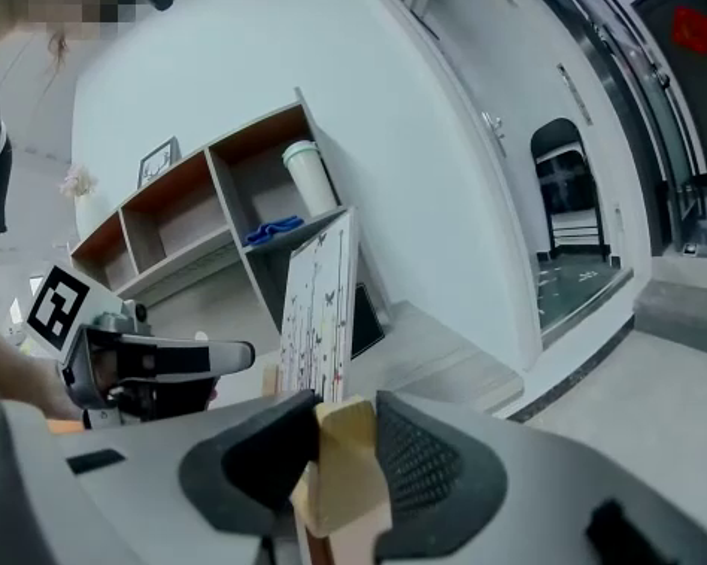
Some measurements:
<question>Checking: how far is the card seen at (315, 303) from my camera right now? Measure in centimetres.</question>
<answer>12.9 centimeters</answer>
<question>Checking: how far is pixel (478, 361) from my camera right now? Measure in centimetres.</question>
<answer>24.6 centimeters</answer>
<question>Checking: how far is pixel (406, 115) from my camera right now? Measure in centimetres.</question>
<answer>56.5 centimeters</answer>
<question>Checking: how far is pixel (422, 391) from my camera right now? Measure in centimetres.</question>
<answer>23.8 centimeters</answer>
<question>Checking: how far is pixel (446, 185) from my camera right now? Measure in centimetres.</question>
<answer>59.7 centimeters</answer>
<question>Checking: how far is pixel (503, 349) from my camera right now? Measure in centimetres.</question>
<answer>67.3 centimeters</answer>
